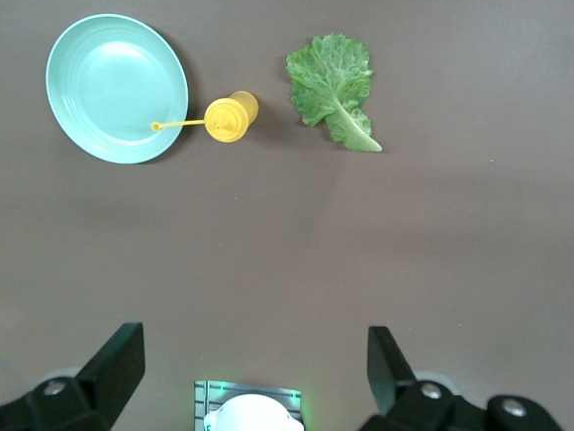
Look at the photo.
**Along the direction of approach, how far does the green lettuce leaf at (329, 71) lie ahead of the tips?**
14.5 in

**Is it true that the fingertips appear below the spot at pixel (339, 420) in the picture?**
no

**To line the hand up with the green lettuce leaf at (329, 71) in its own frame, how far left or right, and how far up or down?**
right by 2.9 in / up by 7.2 in

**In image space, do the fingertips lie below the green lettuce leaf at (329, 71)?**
yes

